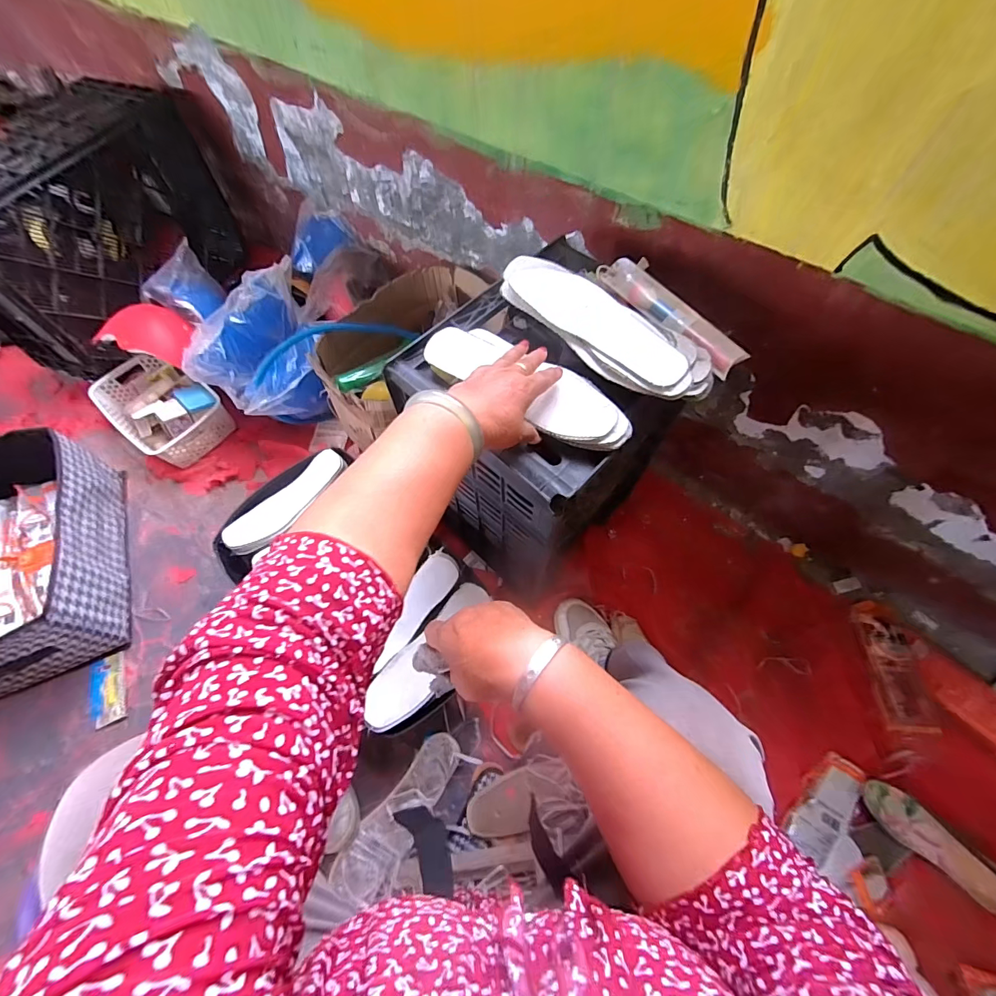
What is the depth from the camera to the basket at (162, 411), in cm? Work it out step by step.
Edges: (120, 364), (209, 453)
True size parallel to the image plane ≈ 30.0 cm
Size in pixels = √((209 − 120)² + (453 − 364)²) = 126 px
Focal length ≈ 420 px
Depth = focal length × true size ÷ size in pixels = 420 × 30.0 ÷ 126 = 100.0 cm
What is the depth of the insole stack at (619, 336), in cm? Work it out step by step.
Edges: (504, 270), (701, 395)
True size parallel to the image plane ≈ 27.2 cm
Size in pixels = √((701 − 504)² + (395 − 270)²) = 233 px
Depth = focal length × true size ÷ size in pixels = 420 × 27.2 ÷ 233 = 49.0 cm
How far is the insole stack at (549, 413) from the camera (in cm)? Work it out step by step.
Edges: (429, 338), (629, 438)
True size parallel to the image plane ≈ 25.3 cm
Size in pixels = √((629 − 429)² + (438 − 338)²) = 224 px
Depth = focal length × true size ÷ size in pixels = 420 × 25.3 ÷ 224 = 47.4 cm
